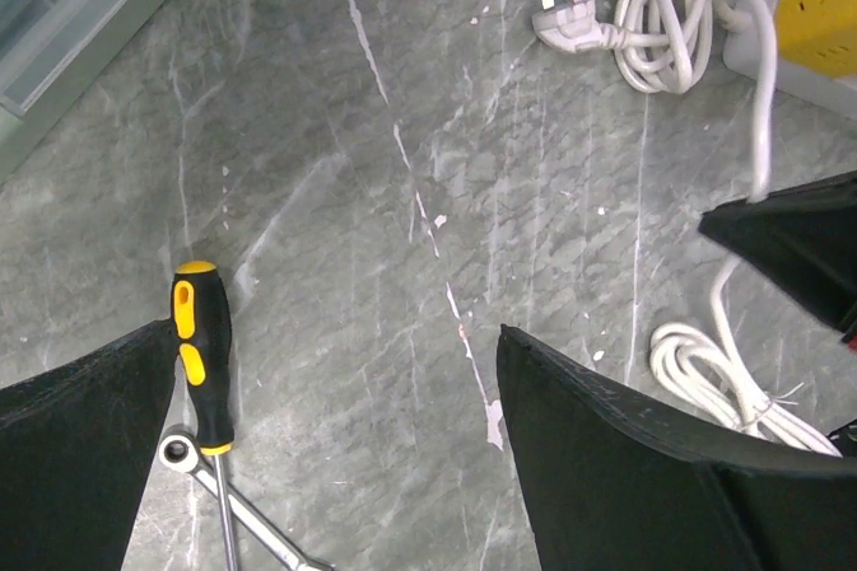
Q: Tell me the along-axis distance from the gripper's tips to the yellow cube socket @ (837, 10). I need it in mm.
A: That'd be 222 millimeters.
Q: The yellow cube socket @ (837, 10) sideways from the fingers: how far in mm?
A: Approximately 268 millimeters right.
